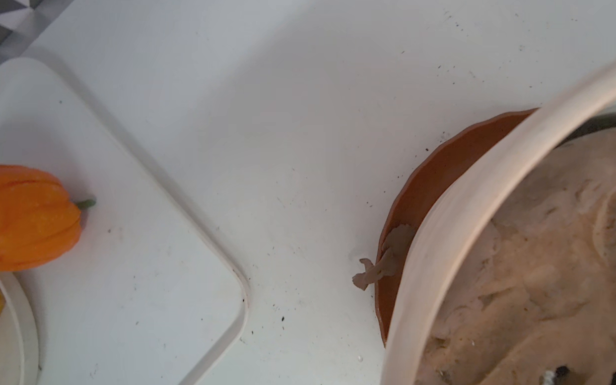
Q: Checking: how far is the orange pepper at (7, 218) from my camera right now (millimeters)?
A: 231 millimetres
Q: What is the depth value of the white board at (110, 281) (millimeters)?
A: 270 millimetres
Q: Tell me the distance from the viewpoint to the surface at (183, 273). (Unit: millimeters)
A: 253 millimetres
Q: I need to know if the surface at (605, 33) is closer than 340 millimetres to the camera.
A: yes
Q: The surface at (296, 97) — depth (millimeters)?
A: 235 millimetres
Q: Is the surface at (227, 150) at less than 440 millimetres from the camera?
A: yes
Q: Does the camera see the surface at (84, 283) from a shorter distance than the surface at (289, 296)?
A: no
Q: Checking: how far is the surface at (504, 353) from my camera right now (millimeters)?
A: 106 millimetres
